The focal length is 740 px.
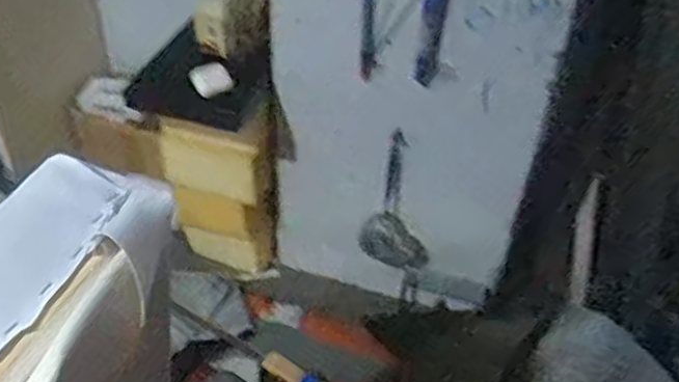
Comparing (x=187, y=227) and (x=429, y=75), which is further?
(x=187, y=227)

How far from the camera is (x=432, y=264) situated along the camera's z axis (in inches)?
42.16

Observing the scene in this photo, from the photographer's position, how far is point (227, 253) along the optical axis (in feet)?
3.640

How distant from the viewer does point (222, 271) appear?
1103 millimetres

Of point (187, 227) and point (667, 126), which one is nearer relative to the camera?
point (667, 126)

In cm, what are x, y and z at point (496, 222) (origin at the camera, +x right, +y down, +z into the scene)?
(19.4, 4.4, 101.3)

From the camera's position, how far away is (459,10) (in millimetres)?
836

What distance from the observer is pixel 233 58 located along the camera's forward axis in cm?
94.1

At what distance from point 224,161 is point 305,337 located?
0.903 ft

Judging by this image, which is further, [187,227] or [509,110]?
[187,227]

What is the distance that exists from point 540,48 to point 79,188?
561 mm

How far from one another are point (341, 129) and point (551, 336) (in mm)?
372

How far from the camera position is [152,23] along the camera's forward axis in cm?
123.6

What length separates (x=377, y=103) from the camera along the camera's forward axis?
3.035 feet

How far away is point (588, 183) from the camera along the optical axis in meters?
0.971

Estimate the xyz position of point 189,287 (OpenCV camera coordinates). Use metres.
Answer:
(-0.214, 0.137, 1.036)

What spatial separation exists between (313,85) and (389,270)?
0.304 m

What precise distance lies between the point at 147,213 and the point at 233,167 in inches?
22.66

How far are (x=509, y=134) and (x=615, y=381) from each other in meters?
0.334

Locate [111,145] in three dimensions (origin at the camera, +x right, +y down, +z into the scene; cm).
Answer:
(-39.5, -8.0, 125.2)

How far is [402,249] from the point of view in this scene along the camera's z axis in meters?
1.035
